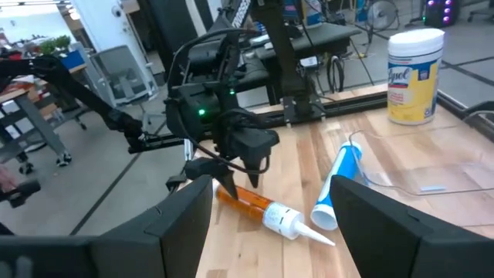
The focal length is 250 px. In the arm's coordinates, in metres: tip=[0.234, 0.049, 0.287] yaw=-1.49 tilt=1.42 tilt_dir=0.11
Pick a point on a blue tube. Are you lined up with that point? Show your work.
Blue tube: pixel (323, 217)
Where the gripper would land if lowered straight down: below the picture
Error right in the picture: about 0.062 m
Error up in the picture: about 0.224 m
Picture right, in the arm's axes = (cos(yaw), sin(yaw)) = (cos(-1.49), sin(-1.49)) = (0.081, -0.997)
Picture up, in the arm's axes = (-sin(yaw), cos(yaw)) = (0.997, 0.081)
Move = error right * picture right + error up * picture up = 0.062 * (0.081, -0.997) + 0.224 * (0.997, 0.081) = (0.228, -0.044) m
Target = tip + move = (0.234, 0.049) + (0.228, -0.044) = (0.462, 0.005) m
Length of the move = sqrt(0.228^2 + (-0.044)^2) = 0.232 m
Lined up (within 0.02 m)? 0.232 >= 0.02, so no
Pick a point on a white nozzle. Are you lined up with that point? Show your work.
White nozzle: pixel (302, 228)
Where the gripper would land if lowered straight down: below the picture
Error right in the picture: about 0.024 m
Error up in the picture: about 0.207 m
Picture right, in the arm's axes = (cos(yaw), sin(yaw)) = (cos(-1.49), sin(-1.49)) = (0.081, -0.997)
Picture up, in the arm's axes = (-sin(yaw), cos(yaw)) = (0.997, 0.081)
Move = error right * picture right + error up * picture up = 0.024 * (0.081, -0.997) + 0.207 * (0.997, 0.081) = (0.208, -0.007) m
Target = tip + move = (0.234, 0.049) + (0.208, -0.007) = (0.442, 0.042) m
Length of the move = sqrt(0.208^2 + (-0.007)^2) = 0.208 m
Lined up (within 0.02 m)? 0.208 >= 0.02, so no
